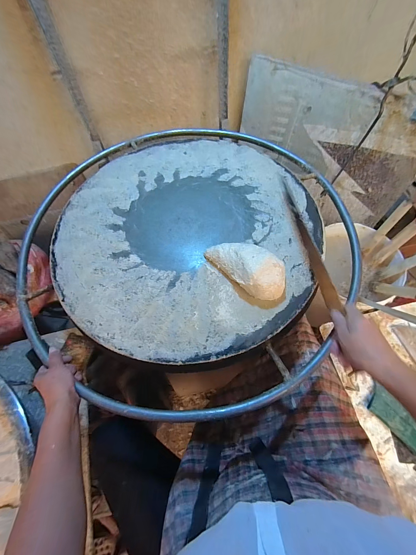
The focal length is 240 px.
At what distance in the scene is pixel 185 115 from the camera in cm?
86.5

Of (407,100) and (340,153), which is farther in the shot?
(340,153)

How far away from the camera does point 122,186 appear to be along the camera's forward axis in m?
0.642

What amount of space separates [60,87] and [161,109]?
0.298 meters

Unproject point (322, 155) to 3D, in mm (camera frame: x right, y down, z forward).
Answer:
(395, -416, 834)

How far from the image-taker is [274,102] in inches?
31.50

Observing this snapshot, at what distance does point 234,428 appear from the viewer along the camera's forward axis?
1.869ft

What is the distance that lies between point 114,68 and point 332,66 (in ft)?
2.426

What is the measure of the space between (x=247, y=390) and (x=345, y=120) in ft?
2.770

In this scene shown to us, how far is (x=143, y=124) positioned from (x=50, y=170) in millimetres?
395

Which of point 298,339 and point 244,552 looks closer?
point 244,552

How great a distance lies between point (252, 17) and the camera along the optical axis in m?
0.698

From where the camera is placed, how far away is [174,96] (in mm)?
809

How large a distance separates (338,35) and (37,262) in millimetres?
1200

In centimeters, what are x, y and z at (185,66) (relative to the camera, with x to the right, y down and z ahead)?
(-7.1, -64.4, 75.1)

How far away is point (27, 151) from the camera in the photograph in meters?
0.813

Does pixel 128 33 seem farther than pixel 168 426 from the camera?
No

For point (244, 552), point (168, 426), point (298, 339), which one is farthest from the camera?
point (168, 426)

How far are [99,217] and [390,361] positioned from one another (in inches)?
25.43

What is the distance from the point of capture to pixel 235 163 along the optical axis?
2.186 ft

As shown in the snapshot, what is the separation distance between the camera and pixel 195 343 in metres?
0.441

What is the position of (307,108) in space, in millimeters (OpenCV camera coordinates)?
(313, -530, 768)

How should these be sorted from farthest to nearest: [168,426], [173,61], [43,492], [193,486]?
1. [168,426]
2. [173,61]
3. [193,486]
4. [43,492]
